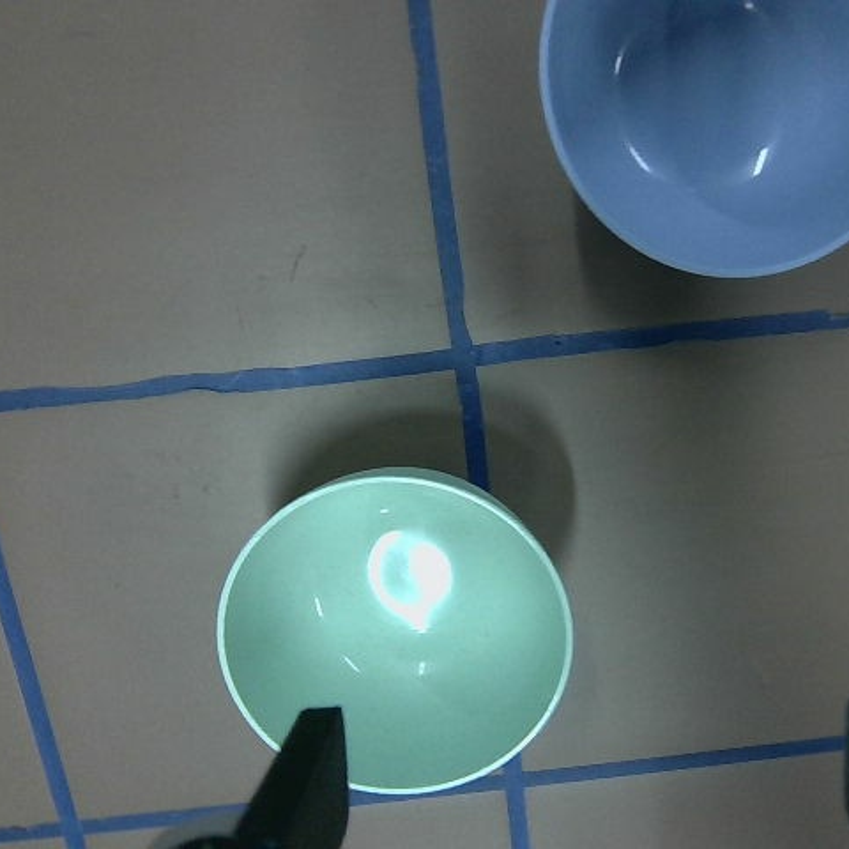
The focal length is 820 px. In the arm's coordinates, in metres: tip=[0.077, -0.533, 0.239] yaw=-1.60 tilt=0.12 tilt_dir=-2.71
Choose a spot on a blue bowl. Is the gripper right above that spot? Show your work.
Blue bowl: at (736, 133)
Spot straight below the gripper: (527, 435)
Gap right in the image ~ 0.093 m
Gap up in the image ~ 0.136 m
Image right, in the arm's axes = (cos(yaw), sin(yaw)) = (cos(-1.60), sin(-1.60)) = (-0.029, -1.000)
Image up, in the arm's axes = (-sin(yaw), cos(yaw)) = (1.000, -0.029)
Move = gap right * image right + gap up * image up = 0.093 * (-0.029, -1.000) + 0.136 * (1.000, -0.029) = (0.133, -0.097) m
New position = tip + move = (0.077, -0.533) + (0.133, -0.097) = (0.210, -0.630) m
Distance to move = sqrt(0.133**2 + (-0.097)**2) = 0.165 m
Lined up (within 0.02 m)? 0.165 >= 0.02, so no
